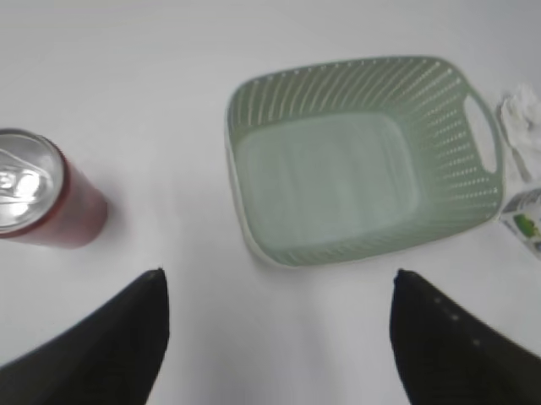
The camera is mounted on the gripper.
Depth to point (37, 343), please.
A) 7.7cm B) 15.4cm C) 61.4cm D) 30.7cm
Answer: D
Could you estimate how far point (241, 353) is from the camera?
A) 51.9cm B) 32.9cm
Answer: B
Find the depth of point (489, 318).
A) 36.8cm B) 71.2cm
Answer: A
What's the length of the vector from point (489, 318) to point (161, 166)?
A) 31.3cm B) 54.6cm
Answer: A
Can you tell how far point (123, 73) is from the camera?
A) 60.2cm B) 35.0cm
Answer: B
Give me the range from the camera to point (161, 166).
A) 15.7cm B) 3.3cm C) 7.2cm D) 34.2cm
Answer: D
